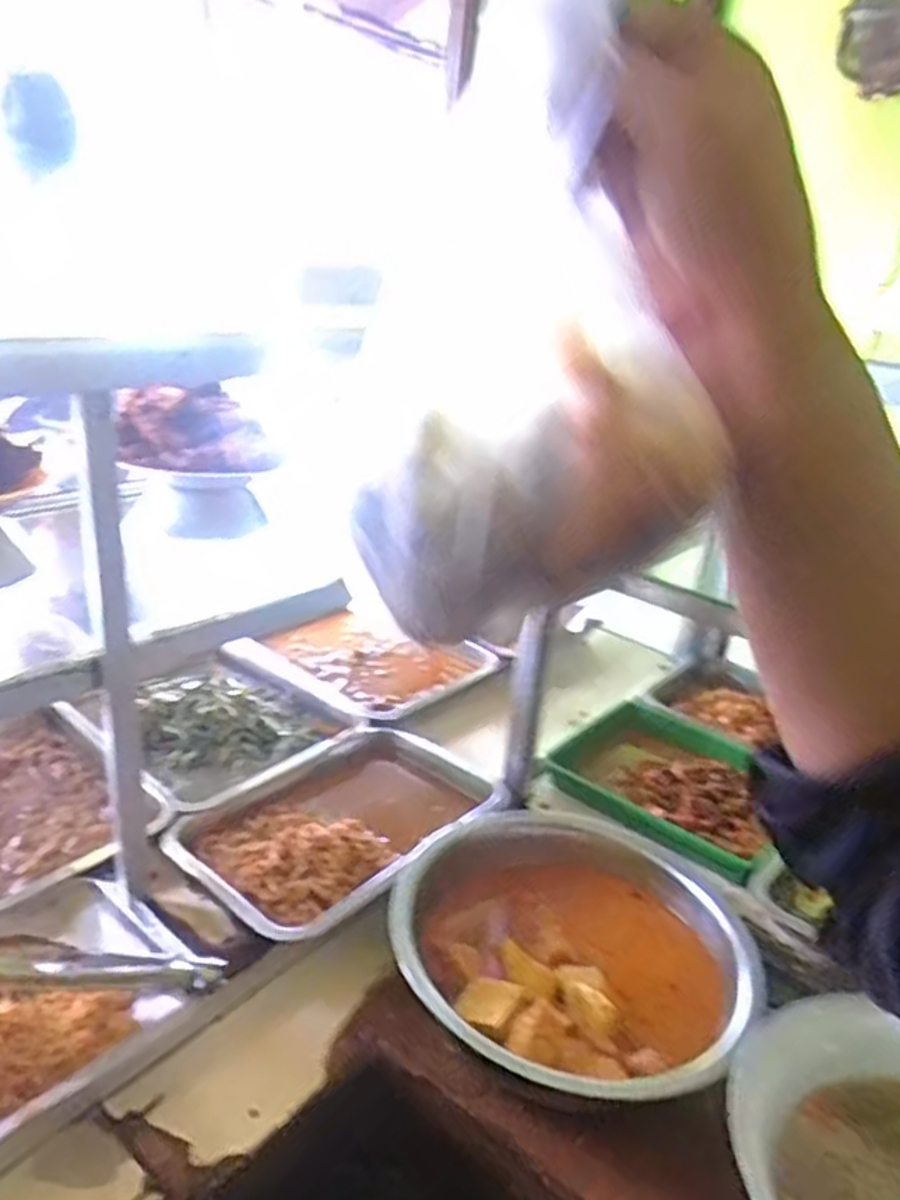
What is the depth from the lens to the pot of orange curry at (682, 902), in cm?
70.7
